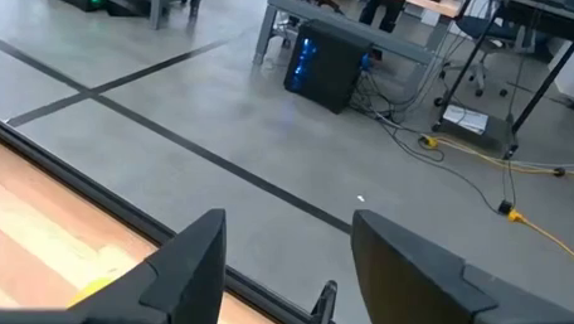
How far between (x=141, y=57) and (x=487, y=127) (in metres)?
2.973

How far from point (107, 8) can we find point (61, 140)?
2.357 meters

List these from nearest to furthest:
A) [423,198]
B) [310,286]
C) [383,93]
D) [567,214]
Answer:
[310,286], [423,198], [567,214], [383,93]

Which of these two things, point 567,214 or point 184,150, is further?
point 567,214

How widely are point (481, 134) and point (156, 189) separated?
9.056 ft

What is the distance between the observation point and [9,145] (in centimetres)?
55.8

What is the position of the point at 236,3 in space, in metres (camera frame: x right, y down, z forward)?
(-0.622, -1.900, 4.876)

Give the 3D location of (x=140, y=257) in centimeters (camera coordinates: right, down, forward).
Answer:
(-17.8, 11.6, 47.6)

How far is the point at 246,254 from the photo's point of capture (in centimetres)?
178.0

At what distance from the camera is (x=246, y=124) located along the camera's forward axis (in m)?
2.685

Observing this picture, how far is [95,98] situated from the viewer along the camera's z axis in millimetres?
2449

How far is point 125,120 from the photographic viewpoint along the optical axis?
235.1 cm

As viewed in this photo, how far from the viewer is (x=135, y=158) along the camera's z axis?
2092 mm

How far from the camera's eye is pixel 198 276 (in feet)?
0.254

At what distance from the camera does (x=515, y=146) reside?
3.572 m

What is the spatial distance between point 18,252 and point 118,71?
8.931 feet

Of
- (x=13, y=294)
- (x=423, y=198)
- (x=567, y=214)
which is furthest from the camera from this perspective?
(x=567, y=214)

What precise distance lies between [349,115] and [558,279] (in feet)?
5.512

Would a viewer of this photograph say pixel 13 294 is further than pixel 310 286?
No

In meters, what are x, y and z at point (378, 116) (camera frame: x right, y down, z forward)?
(0.718, -0.361, 3.360)

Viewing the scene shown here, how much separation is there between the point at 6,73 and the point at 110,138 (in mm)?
956

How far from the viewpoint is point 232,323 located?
445mm

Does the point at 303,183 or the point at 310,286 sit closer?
the point at 310,286
